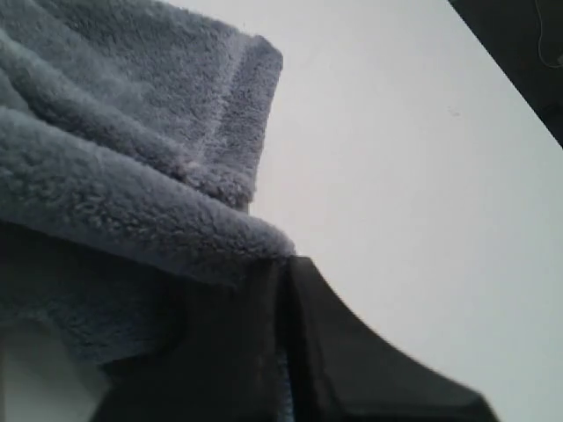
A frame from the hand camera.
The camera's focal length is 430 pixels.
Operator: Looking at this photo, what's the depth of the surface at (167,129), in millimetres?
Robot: It's about 164 mm away.
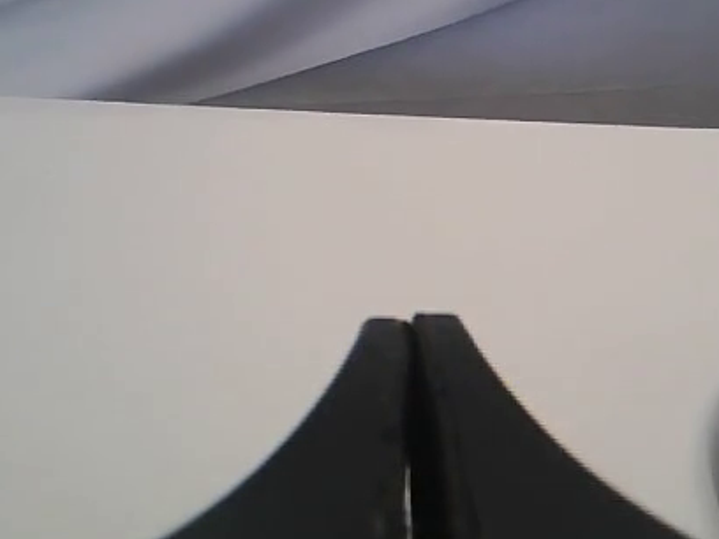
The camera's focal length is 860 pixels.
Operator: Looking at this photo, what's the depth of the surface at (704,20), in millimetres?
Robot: It's about 1005 mm away.
